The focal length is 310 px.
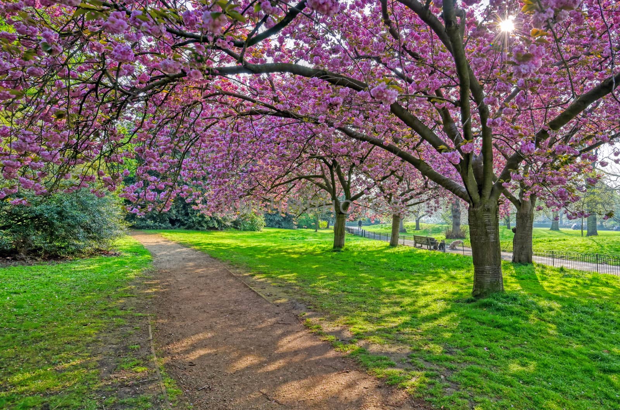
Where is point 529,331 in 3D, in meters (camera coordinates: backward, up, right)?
(-5.48, -2.23, 3.88)

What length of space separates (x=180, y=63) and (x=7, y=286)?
790cm

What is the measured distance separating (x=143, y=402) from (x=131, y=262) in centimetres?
975

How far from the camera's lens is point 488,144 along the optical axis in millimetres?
6316

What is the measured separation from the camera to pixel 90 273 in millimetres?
9461

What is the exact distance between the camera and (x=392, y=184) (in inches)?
605

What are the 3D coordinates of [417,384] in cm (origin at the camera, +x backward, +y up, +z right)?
(-376, -218, 131)

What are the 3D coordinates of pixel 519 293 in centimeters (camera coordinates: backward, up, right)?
(-754, -215, 509)

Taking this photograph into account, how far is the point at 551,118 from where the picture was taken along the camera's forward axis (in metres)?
10.6

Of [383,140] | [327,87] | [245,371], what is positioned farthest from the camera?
[383,140]

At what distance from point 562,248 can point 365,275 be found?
51.7ft

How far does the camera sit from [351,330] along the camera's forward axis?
213 inches

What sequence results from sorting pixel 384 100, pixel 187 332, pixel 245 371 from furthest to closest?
pixel 187 332
pixel 245 371
pixel 384 100

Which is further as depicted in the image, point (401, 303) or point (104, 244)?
point (104, 244)

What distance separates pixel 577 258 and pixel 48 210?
21900 mm

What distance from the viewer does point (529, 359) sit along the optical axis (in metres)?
4.45

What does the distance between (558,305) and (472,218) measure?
2.60 metres

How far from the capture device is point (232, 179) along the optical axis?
13.0 metres

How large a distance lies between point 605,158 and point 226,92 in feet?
33.6

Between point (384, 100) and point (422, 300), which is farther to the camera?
point (422, 300)

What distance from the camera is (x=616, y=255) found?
52.2ft

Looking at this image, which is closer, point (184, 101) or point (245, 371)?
point (245, 371)

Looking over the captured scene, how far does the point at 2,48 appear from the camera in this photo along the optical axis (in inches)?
129
